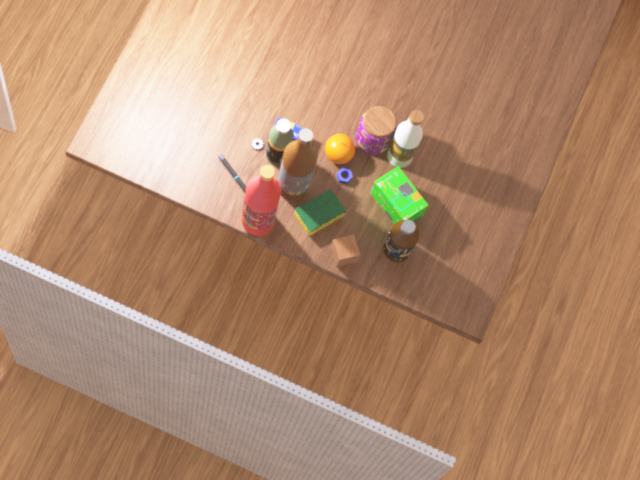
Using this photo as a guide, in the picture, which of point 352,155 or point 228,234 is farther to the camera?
point 228,234

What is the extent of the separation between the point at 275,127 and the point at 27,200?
3.494 feet

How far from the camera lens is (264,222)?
306.2cm

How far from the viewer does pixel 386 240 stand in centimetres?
312.2

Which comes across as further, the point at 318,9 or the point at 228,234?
the point at 228,234

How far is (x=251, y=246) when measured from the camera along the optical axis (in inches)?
152.63

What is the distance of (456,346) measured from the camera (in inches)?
151.46

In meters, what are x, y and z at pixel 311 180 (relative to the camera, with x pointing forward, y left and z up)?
(3.123, 0.019, 0.136)

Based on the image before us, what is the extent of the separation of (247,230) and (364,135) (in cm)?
34.9

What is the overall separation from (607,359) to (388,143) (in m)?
1.105

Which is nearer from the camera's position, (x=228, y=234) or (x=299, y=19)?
(x=299, y=19)

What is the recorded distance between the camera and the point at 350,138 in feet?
10.478

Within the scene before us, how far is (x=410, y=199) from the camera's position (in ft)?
10.280

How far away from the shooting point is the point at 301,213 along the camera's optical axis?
123.46 inches

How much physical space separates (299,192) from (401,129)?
0.897ft

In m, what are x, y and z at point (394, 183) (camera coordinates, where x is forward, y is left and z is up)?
(3.142, -0.171, 0.130)

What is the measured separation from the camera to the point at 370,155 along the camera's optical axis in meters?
3.239

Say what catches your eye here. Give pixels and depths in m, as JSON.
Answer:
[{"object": "bottle", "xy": [279, 141], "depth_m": 3.082}, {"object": "box", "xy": [398, 197], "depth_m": 3.132}]
